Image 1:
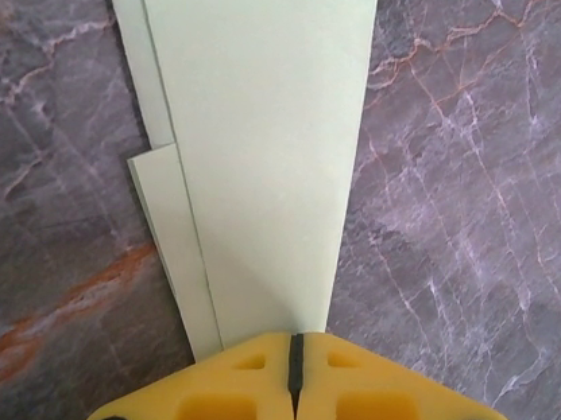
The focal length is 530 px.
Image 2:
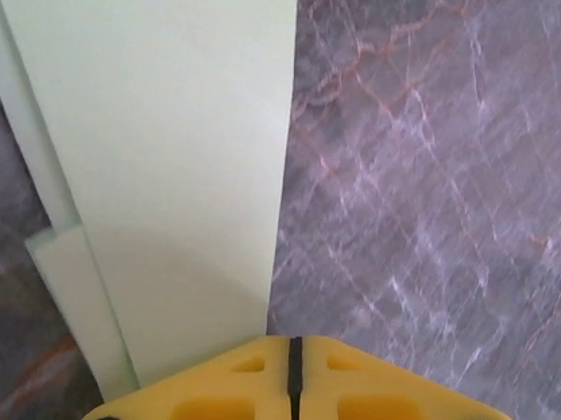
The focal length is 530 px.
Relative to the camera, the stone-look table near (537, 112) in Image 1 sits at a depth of 126mm.
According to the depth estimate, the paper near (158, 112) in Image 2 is 75mm from the camera.
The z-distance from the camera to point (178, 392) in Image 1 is 73mm.
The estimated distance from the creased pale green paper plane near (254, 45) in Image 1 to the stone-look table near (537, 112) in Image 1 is 80mm.
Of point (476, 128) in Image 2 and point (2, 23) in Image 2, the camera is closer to point (2, 23) in Image 2.
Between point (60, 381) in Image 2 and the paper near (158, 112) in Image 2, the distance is 40mm.
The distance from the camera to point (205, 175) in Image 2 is 81mm.
